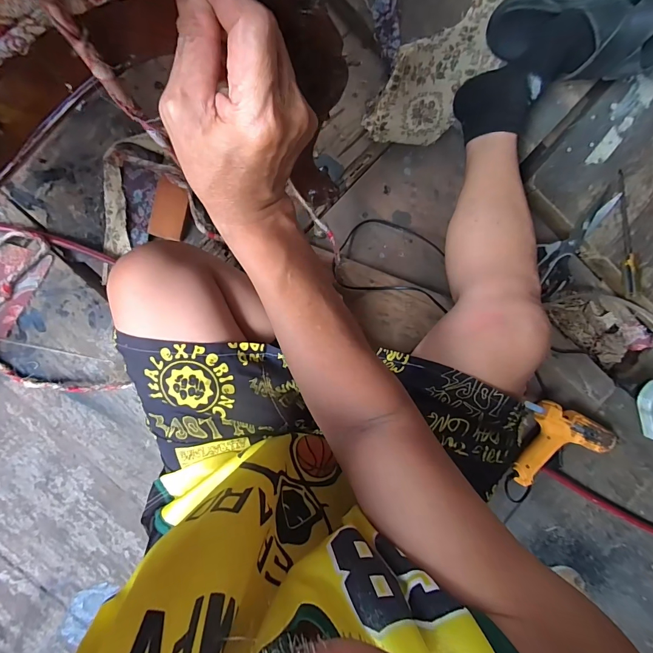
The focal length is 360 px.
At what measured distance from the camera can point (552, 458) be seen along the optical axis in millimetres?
646

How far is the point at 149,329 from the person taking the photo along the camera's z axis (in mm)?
405

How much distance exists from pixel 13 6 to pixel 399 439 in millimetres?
338

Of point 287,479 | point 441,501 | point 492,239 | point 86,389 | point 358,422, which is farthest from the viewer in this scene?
point 86,389

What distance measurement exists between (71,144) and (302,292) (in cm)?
55.2

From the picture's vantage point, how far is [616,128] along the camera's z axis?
643 millimetres

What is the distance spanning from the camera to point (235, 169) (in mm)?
214

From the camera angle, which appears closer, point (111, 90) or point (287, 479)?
point (111, 90)

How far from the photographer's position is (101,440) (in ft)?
1.915

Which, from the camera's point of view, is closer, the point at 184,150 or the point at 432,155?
the point at 184,150

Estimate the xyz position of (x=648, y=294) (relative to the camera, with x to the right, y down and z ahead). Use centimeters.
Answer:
(58.5, -5.9, 66.0)

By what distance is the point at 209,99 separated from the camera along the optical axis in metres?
0.202

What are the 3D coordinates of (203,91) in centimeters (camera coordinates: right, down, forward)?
(-6.8, -12.9, 20.0)

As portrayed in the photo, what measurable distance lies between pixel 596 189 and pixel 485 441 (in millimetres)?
518

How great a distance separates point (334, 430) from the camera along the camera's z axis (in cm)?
33.2

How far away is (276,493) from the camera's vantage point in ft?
1.036

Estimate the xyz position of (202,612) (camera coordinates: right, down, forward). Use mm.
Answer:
(-67, 154, 196)

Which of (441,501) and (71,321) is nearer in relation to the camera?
(441,501)

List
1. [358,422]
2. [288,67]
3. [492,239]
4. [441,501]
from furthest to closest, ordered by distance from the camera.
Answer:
[492,239], [358,422], [441,501], [288,67]

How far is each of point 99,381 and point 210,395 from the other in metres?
0.276

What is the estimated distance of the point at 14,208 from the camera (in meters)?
0.571

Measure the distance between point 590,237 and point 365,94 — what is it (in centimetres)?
47.6

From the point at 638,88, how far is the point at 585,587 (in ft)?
2.978
